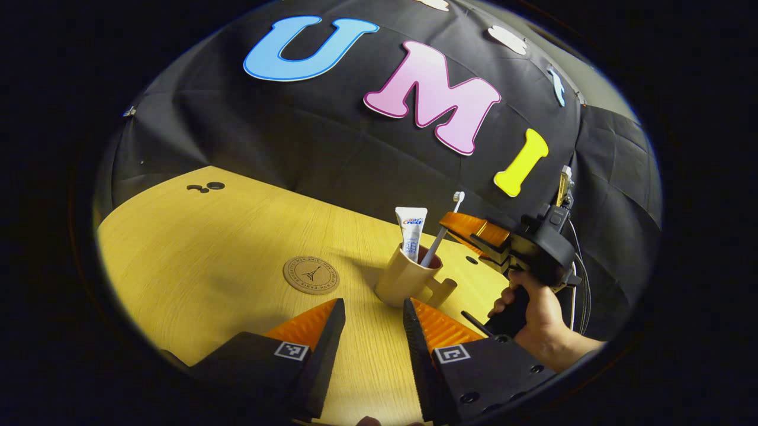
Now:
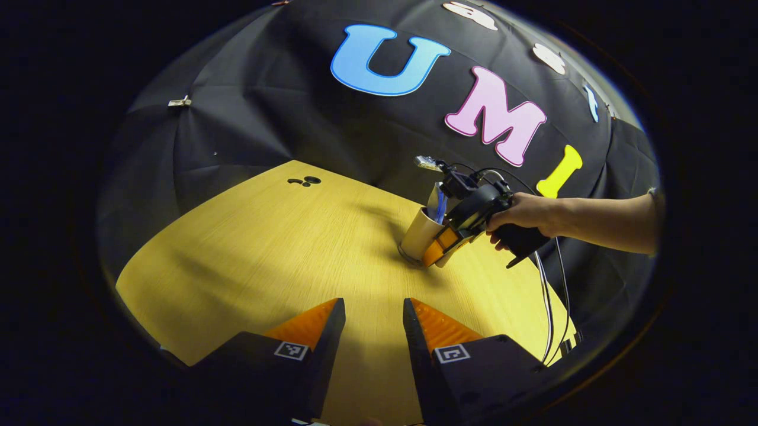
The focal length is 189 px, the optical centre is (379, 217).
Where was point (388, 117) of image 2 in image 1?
[297, 105]
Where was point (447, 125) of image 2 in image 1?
[367, 105]
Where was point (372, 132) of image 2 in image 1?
[280, 126]
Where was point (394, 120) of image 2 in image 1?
[304, 108]
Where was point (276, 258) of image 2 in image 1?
[141, 270]
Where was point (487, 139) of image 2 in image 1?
[422, 122]
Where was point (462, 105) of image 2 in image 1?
[387, 82]
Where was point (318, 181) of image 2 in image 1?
[222, 186]
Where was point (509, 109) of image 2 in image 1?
[451, 85]
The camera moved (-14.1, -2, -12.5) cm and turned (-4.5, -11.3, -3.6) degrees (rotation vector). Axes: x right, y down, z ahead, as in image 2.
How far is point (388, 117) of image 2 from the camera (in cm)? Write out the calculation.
In image 1: (297, 105)
Lens distortion: too large to triangulate
Estimated depth ≈ 50.5 cm
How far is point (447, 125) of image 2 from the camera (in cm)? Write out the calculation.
In image 1: (367, 105)
Lens distortion: too large to triangulate
Estimated depth ≈ 49.7 cm
